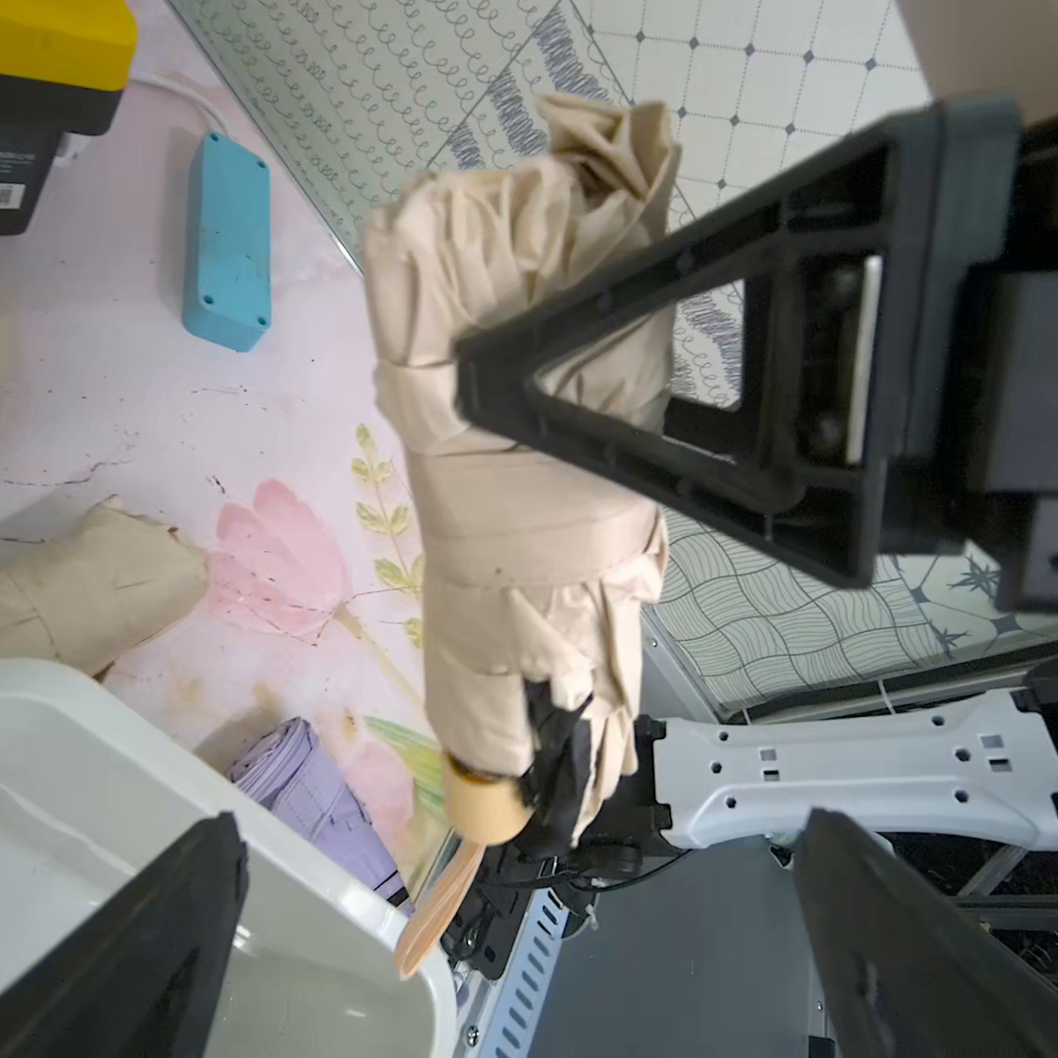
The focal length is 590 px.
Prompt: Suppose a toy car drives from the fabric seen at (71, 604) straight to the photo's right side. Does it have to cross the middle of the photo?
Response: Yes

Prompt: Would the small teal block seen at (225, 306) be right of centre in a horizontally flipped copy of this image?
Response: Yes

